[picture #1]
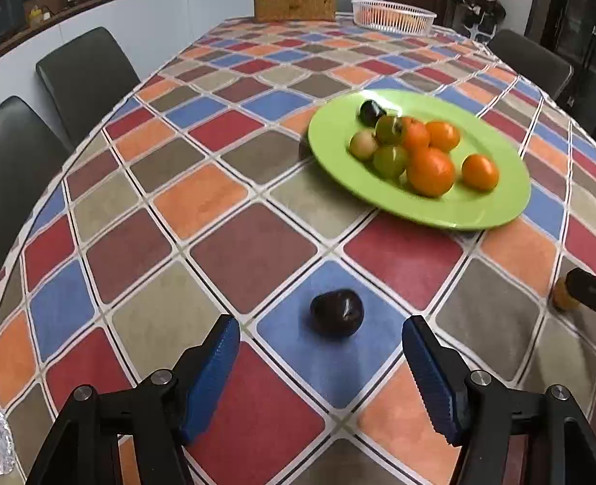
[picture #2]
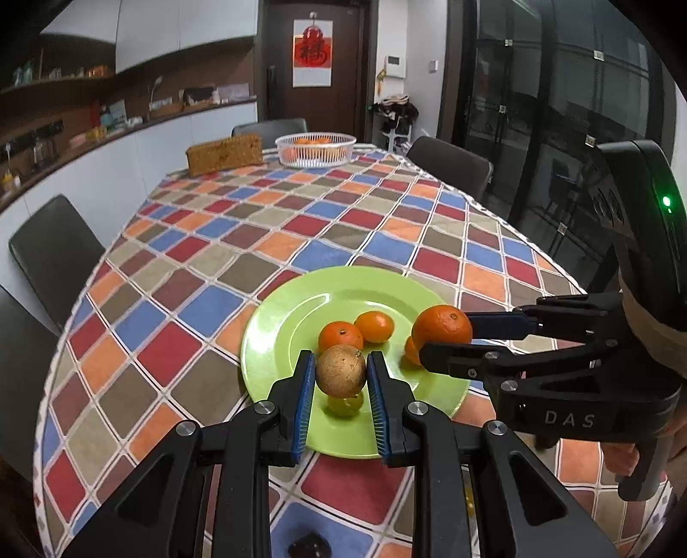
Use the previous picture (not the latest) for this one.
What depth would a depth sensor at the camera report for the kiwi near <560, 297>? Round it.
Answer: 15 centimeters
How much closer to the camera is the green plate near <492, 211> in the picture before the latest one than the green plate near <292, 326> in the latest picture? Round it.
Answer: 7 centimeters
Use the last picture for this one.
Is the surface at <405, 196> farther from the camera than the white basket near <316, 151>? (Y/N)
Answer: N
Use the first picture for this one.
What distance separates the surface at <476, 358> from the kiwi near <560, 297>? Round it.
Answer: 9 centimeters
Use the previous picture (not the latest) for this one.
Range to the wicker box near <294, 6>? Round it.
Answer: 68 centimeters
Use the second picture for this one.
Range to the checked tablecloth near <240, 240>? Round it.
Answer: 40 centimeters
